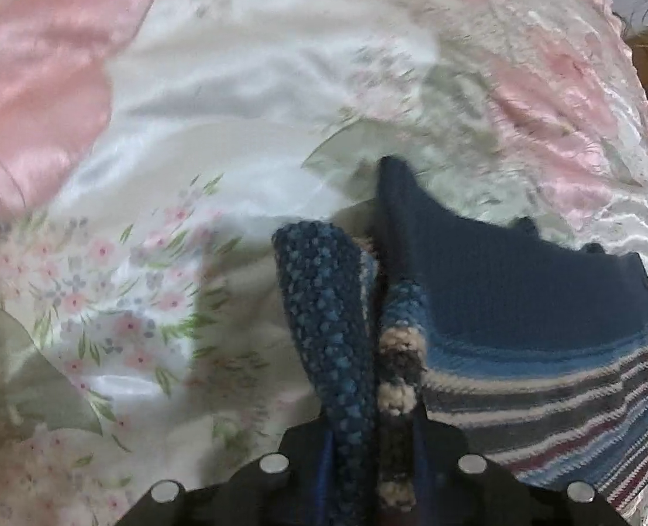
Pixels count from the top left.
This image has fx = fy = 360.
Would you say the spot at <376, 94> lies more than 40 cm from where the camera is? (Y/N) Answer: N
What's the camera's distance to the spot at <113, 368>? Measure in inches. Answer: 4.3
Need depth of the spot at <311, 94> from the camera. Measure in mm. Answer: 166
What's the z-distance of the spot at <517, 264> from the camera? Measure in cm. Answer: 21.4
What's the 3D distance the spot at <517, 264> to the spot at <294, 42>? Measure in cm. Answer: 19.2
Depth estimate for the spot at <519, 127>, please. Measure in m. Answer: 0.252
